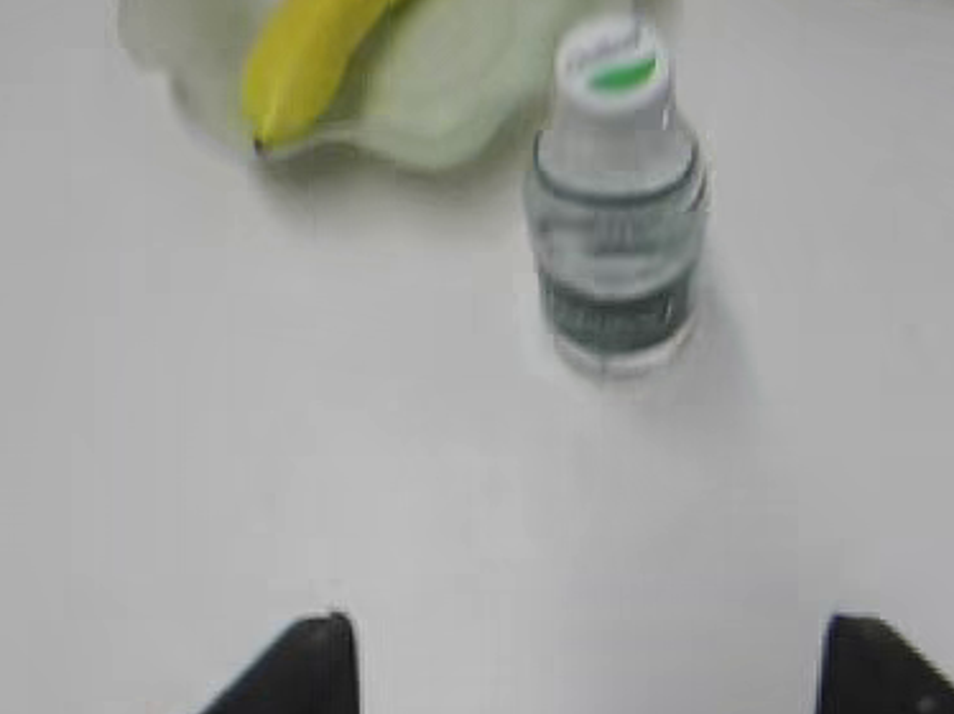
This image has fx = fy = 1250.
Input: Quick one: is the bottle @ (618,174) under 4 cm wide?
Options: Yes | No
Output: No
